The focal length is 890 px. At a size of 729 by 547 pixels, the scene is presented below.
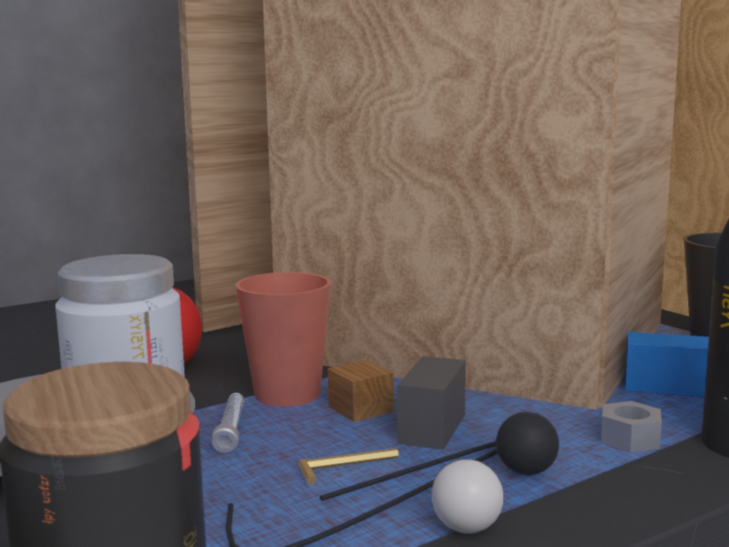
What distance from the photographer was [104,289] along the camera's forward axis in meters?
0.468

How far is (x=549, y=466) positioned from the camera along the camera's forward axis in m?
0.558

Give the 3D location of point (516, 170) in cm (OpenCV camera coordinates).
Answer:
(11.3, -7.6, 66.4)

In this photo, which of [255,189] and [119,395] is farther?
[255,189]

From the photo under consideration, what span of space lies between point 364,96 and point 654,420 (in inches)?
12.90

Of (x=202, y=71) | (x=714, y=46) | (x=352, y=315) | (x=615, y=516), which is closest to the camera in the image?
(x=615, y=516)

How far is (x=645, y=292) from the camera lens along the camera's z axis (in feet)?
2.619

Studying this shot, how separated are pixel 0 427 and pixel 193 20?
395mm

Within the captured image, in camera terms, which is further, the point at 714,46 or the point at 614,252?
the point at 714,46

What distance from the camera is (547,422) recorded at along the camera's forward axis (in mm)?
560

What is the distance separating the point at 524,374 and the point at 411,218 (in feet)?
0.496

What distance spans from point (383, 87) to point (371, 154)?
54 millimetres

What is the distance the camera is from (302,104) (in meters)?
0.737

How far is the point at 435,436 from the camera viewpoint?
607mm

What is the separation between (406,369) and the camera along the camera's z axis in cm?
74.4

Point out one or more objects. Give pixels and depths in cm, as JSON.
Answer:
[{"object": "hex key", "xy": [343, 461], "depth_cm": 58.4}, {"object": "block", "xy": [361, 390], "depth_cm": 65.6}, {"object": "jar", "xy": [103, 459], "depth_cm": 34.8}, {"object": "bolt", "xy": [227, 429], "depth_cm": 60.2}]

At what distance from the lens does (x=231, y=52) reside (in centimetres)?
84.2

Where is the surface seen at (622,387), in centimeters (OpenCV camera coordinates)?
(20.8, 9.2, 71.9)
